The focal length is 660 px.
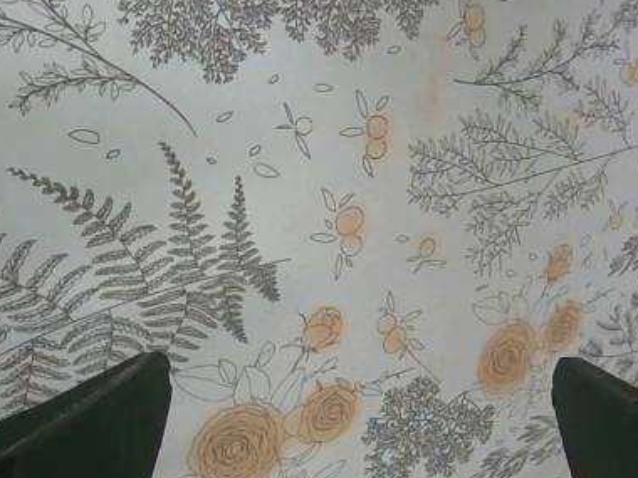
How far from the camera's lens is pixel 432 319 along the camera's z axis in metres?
0.292

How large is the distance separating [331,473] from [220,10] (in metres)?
0.191

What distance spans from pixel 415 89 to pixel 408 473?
179mm

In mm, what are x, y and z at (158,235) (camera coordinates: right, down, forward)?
(-51, -1, 218)

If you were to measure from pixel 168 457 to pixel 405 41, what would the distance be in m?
0.176

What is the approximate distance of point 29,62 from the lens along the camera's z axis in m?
0.188

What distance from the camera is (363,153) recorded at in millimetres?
251

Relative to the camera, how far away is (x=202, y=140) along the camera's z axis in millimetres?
218

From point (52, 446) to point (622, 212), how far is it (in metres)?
0.325

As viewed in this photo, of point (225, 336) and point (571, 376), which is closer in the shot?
point (571, 376)

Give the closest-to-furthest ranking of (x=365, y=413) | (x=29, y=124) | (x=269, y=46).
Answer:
(x=29, y=124) → (x=269, y=46) → (x=365, y=413)

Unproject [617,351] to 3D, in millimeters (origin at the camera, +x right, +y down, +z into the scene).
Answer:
(179, 67, 379)

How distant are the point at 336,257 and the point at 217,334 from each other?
54 mm

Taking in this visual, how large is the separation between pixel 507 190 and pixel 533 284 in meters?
0.055

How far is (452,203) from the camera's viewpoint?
0.921 ft

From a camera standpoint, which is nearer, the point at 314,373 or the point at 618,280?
the point at 314,373

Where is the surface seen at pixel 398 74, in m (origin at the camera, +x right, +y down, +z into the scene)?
(0.030, -0.061, 0.251)

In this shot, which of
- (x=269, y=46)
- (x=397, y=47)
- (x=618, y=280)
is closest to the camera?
(x=269, y=46)

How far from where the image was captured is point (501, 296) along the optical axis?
31.1 centimetres

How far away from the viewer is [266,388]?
254mm

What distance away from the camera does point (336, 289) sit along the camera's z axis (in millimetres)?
260

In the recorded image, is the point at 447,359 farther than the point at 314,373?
Yes

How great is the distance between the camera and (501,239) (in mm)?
301
